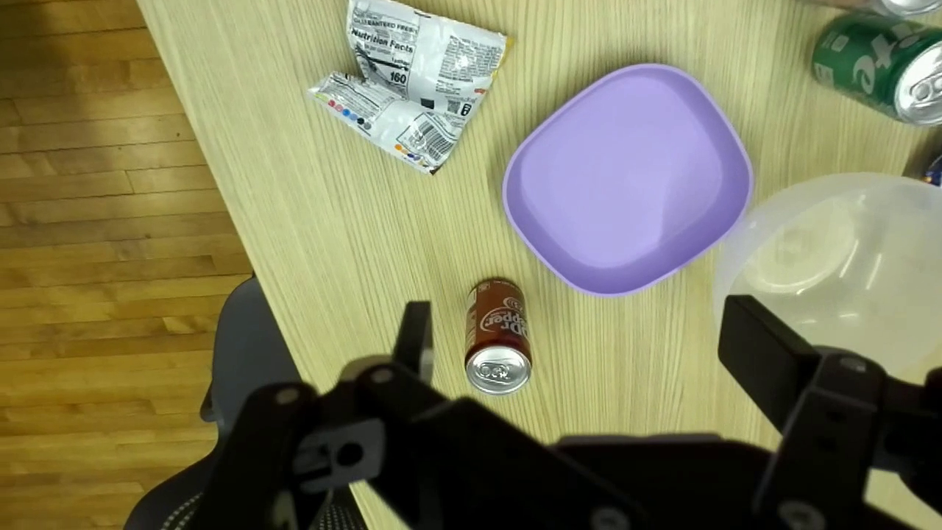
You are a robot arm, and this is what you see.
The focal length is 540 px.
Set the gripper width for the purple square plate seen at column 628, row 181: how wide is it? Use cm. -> I'd put it at 18.6 cm.
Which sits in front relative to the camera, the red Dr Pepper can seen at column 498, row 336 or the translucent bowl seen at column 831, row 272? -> The red Dr Pepper can, by the look of it.
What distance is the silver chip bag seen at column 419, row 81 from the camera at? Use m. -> About 0.405 m.
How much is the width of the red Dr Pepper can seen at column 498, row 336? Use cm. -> I'd say 5.1 cm.
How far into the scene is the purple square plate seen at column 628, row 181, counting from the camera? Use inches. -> Depth: 18.4 in.
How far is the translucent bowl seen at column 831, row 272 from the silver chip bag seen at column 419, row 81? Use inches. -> It's about 16.7 in.
